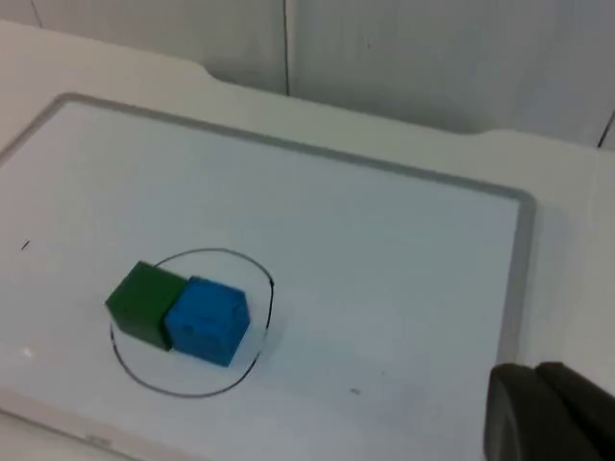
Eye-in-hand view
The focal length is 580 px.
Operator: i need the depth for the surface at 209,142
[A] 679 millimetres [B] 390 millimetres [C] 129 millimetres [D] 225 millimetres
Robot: A
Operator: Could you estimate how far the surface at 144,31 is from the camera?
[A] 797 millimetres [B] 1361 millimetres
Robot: A
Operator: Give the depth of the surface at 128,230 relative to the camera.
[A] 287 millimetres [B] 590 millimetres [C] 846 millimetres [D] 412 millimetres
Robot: B
